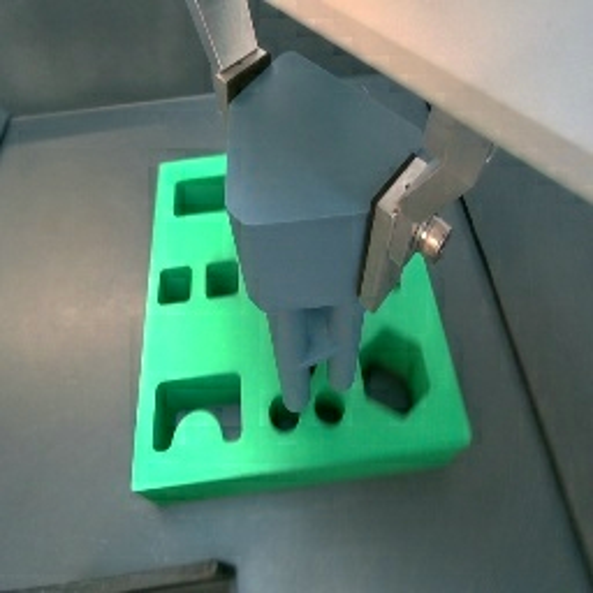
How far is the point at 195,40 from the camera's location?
436 millimetres

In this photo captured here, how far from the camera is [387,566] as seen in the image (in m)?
0.26

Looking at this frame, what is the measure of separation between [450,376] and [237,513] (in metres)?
0.17

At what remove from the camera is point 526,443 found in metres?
0.29

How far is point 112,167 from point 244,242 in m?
0.37

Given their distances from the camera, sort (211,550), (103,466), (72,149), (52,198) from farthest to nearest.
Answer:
1. (72,149)
2. (52,198)
3. (103,466)
4. (211,550)

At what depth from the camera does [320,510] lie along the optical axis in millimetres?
272

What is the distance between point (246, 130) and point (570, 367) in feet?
1.02

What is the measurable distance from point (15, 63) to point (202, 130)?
9.05 inches

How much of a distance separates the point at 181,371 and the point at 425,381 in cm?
18.0

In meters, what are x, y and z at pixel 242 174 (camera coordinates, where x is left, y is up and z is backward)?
(0.017, 0.032, -0.129)

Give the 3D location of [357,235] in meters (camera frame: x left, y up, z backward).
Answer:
(-0.023, 0.016, -0.125)

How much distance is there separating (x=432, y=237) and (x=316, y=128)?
0.177 ft

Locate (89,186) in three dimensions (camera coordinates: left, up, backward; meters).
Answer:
(0.231, 0.095, -0.413)

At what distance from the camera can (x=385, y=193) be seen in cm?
11.6

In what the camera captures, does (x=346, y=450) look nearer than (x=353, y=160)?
No

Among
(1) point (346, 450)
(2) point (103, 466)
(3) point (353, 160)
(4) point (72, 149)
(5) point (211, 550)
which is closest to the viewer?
(3) point (353, 160)

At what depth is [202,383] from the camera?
27.2cm

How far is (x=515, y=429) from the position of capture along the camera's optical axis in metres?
0.29

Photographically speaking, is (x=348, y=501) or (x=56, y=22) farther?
(x=56, y=22)

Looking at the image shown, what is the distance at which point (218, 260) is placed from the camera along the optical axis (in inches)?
12.01

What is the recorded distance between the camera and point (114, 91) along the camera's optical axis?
0.46 meters
